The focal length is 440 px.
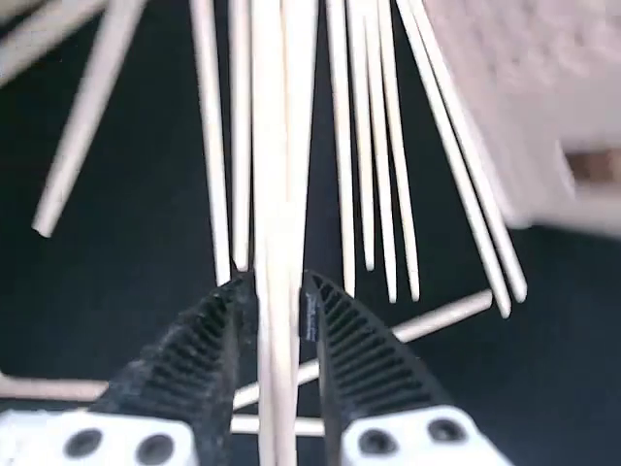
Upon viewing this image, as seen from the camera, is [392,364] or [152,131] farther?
[152,131]

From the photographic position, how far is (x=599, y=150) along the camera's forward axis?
0.168 meters

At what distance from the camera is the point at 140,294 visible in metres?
0.216

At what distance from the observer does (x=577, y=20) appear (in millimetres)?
144

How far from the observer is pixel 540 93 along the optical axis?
178 mm

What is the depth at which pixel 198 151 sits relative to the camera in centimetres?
21.4

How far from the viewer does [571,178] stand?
7.47 inches

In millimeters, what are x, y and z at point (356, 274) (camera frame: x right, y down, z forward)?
(28, 26, 240)

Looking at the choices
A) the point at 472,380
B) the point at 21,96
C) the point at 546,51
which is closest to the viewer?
the point at 546,51

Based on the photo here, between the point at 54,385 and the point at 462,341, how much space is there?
0.713 feet

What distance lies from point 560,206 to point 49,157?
0.776 feet

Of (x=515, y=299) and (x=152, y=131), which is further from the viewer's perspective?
(x=515, y=299)

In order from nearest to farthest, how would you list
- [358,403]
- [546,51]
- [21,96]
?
[358,403] < [546,51] < [21,96]

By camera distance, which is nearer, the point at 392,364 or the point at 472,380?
the point at 392,364

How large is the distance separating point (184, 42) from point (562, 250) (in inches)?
9.51

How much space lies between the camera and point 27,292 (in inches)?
8.06

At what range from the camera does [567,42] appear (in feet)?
0.500

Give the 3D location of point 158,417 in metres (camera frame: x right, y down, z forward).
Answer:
(-0.026, 0.034, 0.080)

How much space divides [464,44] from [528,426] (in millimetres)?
231

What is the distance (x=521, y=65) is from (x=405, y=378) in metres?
0.146

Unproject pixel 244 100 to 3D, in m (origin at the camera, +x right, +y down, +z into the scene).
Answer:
(-0.030, -0.062, 0.216)

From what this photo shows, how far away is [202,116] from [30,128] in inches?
2.97

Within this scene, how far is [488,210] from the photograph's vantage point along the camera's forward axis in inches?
9.89
